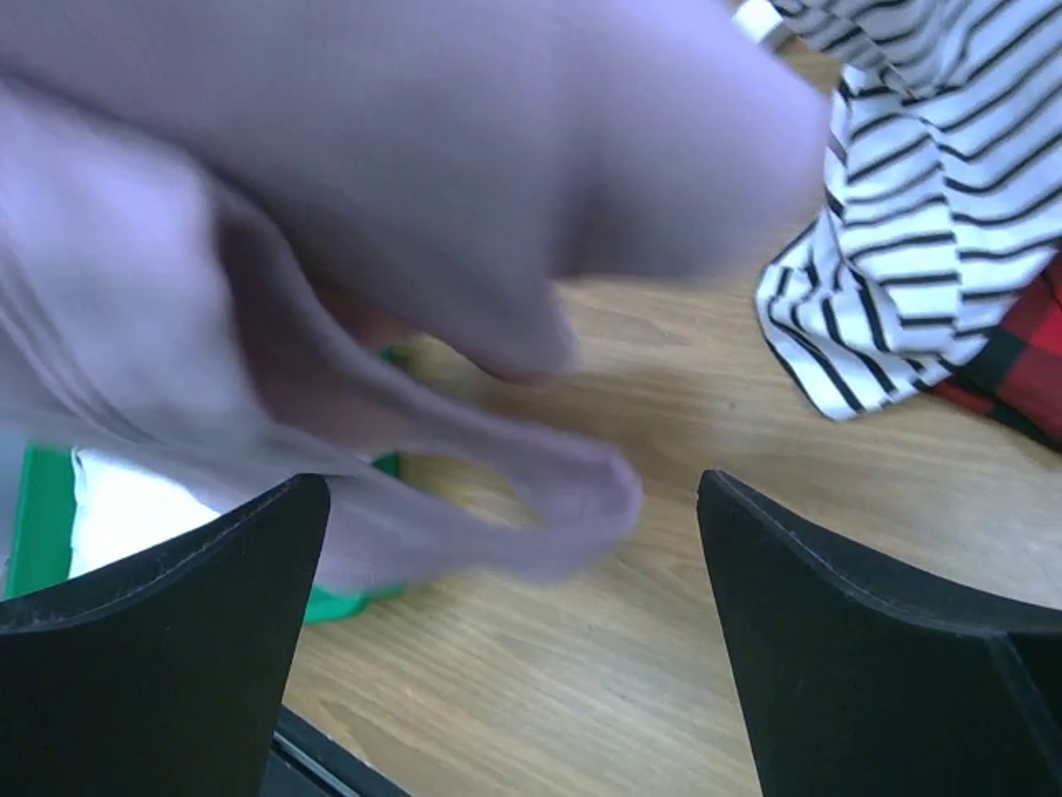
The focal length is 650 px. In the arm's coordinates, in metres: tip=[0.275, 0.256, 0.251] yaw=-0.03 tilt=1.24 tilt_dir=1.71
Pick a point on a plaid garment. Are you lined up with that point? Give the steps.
Plaid garment: at (1013, 382)
Where the gripper would land if lowered straight down: (715, 565)
Gap right in the image ≈ 0.145 m
Gap up in the image ≈ 0.068 m
Image right, in the arm's axes = (cos(yaw), sin(yaw)) = (cos(-0.03), sin(-0.03)) = (1.000, -0.030)
Image up, in the arm's axes = (-sin(yaw), cos(yaw)) = (0.030, 1.000)
Move = gap right × image right + gap up × image up = 0.145 × (1.000, -0.030) + 0.068 × (0.030, 1.000) = (0.147, 0.064) m
Target = tip + move = (0.275, 0.256) + (0.147, 0.064) = (0.422, 0.320) m
Distance to move = √(0.147² + 0.064²) = 0.160 m
Lined up (within 0.02 m)? 0.160 ≥ 0.02, so no
